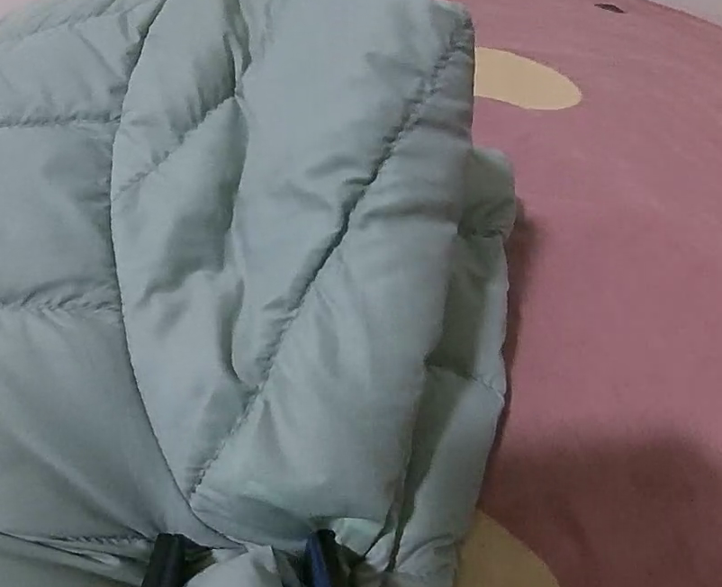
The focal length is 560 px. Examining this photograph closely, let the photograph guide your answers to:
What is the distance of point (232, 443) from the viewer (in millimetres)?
99

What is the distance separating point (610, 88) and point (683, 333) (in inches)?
8.71

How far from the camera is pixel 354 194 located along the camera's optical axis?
0.110 meters

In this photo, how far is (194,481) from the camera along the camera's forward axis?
9.8 centimetres

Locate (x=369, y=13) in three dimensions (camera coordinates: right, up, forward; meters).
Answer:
(0.005, 0.070, 0.125)

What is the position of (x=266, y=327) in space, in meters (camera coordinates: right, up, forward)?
(-0.018, -0.006, 0.106)

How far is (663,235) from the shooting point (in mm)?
208

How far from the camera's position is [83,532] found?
0.093m

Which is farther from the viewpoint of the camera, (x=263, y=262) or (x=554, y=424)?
(x=554, y=424)

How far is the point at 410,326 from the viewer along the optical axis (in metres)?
0.106

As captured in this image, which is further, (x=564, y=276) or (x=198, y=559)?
(x=564, y=276)

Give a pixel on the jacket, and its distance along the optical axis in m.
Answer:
(60, 265), 0.111 m

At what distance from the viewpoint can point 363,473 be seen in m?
0.097

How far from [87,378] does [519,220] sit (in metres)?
0.168

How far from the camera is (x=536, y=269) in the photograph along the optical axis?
19.0 centimetres

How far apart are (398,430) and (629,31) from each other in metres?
0.511

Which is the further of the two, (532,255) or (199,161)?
(532,255)

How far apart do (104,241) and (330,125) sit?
2.20 inches
